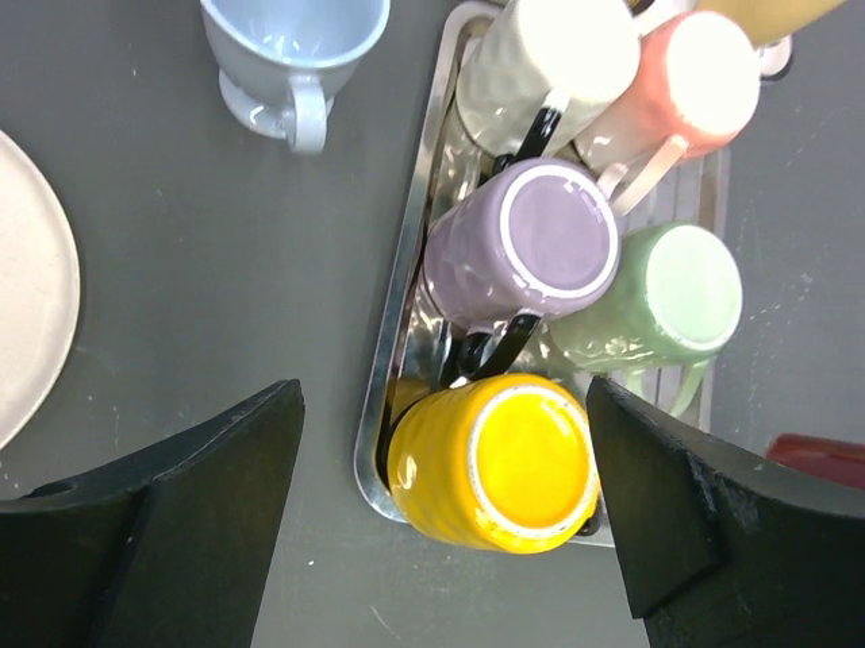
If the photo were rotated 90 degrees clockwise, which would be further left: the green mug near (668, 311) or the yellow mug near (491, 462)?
The yellow mug
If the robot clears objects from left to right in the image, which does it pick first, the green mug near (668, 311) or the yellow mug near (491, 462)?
The yellow mug
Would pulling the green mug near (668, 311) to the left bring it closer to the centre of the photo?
Yes
